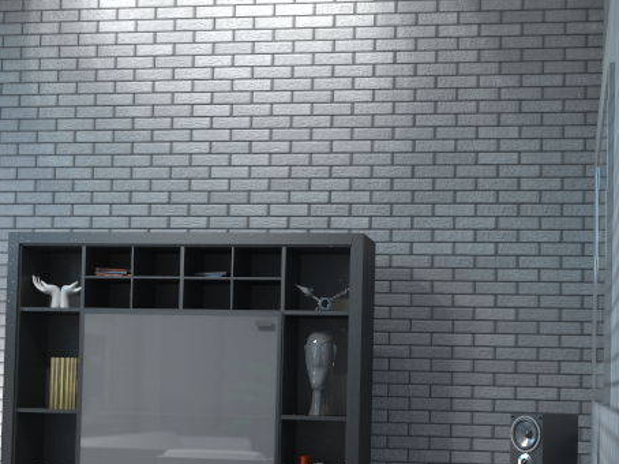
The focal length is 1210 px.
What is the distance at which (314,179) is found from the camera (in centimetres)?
691

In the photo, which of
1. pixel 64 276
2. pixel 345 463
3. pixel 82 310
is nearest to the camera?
pixel 345 463

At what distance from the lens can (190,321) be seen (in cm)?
634

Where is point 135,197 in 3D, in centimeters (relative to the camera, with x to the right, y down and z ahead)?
(-100, -20, 712)

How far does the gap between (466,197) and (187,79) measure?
1769mm

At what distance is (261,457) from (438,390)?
1092 millimetres

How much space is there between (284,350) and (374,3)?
2.09 metres

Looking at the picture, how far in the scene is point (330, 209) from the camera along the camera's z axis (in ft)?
22.5

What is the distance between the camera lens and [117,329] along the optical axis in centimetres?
642

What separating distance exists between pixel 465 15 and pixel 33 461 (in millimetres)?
3447

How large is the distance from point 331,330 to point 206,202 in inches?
43.5

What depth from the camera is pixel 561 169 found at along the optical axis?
662 centimetres

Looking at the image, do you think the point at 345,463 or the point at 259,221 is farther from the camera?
the point at 259,221

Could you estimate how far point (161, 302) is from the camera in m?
6.78

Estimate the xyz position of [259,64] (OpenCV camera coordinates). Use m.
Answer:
(-0.28, -0.95, 7.07)

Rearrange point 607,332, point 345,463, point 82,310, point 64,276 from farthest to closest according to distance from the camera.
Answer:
point 64,276
point 82,310
point 345,463
point 607,332

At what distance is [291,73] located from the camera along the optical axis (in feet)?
23.0

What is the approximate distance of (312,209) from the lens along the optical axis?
6890 millimetres

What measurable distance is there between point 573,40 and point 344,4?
1.31 m

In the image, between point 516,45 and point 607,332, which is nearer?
point 607,332

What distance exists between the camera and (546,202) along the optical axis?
6.61 metres

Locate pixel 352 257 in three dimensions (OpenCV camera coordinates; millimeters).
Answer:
(221, 130, 6194)

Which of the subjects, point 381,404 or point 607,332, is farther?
point 381,404
